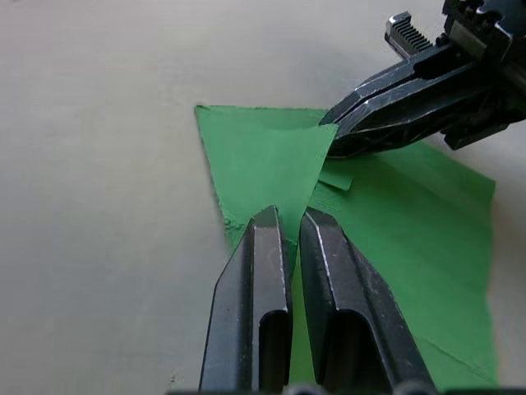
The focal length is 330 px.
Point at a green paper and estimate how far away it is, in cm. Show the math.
Position in the image: (413, 209)
Edge pixels: (210, 107), (485, 298)
Size in pixels = √((485 − 210)² + (298 − 107)²) = 335 px
True size ≈ 13.5 cm
Distance = focal length × true size / size in pixels = 330 × 13.5 / 335 = 13.3 cm
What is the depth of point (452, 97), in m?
0.13
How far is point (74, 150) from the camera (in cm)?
11.3
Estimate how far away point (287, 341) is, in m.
0.06
